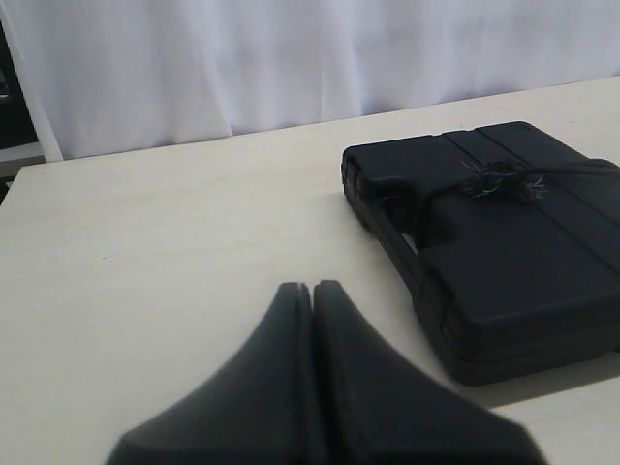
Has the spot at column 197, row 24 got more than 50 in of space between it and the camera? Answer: Nope.
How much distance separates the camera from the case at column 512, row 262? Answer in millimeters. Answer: Roughly 320 mm.
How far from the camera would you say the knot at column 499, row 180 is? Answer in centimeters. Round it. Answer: The camera is 38 cm from the knot at column 499, row 180.
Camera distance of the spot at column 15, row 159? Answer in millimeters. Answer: Depth: 614 mm.
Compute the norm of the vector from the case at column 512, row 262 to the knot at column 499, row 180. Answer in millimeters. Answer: roughly 88 mm
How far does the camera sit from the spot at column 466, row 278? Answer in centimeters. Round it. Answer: Around 31 cm.
